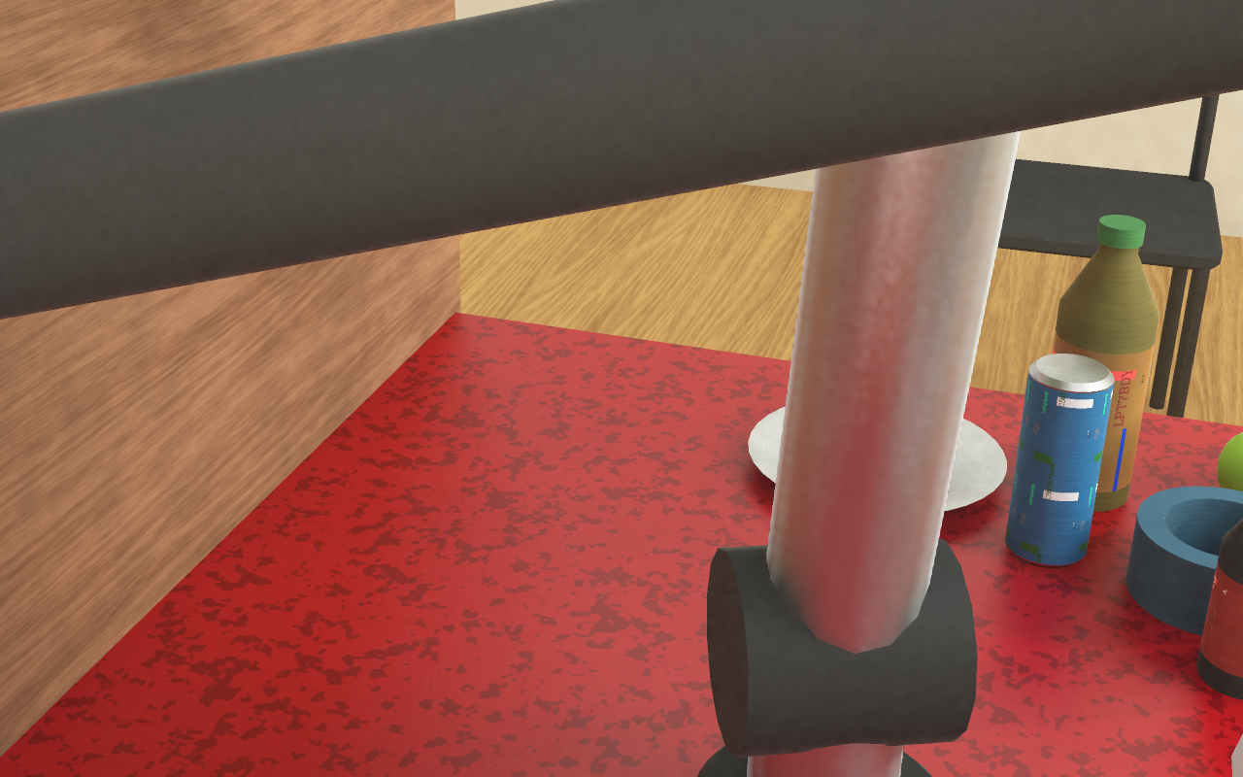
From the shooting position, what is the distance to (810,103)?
47.1cm

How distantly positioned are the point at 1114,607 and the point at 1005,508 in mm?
132

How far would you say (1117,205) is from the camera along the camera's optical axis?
2.986 metres

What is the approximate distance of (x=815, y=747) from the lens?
2.611ft

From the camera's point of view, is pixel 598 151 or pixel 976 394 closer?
pixel 598 151

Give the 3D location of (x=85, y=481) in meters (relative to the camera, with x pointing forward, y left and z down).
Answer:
(0.965, 0.301, 0.052)

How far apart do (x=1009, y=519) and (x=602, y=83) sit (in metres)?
0.732

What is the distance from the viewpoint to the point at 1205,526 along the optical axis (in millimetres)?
1125

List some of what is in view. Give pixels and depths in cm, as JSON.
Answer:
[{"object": "can", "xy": [1058, 459], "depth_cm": 108.7}]

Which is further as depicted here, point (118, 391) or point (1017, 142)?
point (118, 391)

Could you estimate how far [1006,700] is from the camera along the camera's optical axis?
3.253 ft

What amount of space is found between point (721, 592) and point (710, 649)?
4.6 cm

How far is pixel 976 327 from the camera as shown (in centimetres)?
68.9

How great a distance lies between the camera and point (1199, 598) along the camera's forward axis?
1.049 meters

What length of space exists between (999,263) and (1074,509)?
2976 mm

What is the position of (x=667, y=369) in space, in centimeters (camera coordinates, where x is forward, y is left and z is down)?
(139.1, -3.7, -1.5)

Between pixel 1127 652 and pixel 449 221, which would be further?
pixel 1127 652

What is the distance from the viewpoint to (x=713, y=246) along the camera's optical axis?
405.6 centimetres
